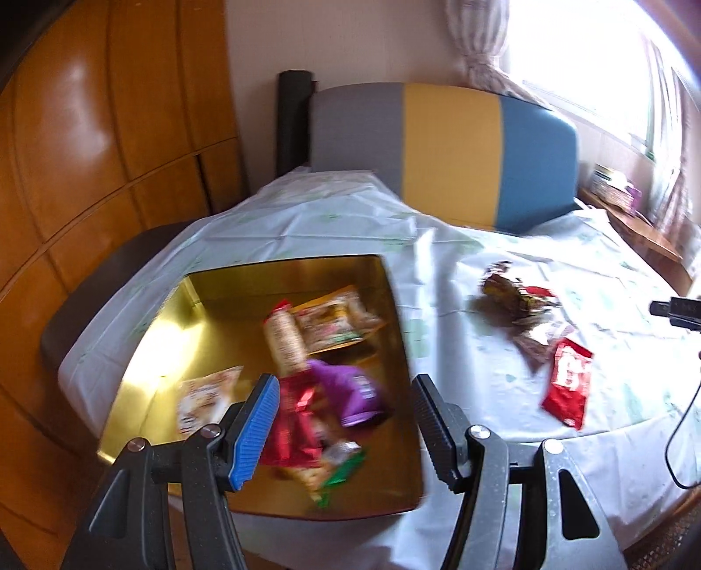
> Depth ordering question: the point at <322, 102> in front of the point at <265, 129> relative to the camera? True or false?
True
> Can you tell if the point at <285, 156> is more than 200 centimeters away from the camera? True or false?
False
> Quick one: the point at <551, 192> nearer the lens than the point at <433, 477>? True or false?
False
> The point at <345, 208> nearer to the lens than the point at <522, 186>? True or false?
True
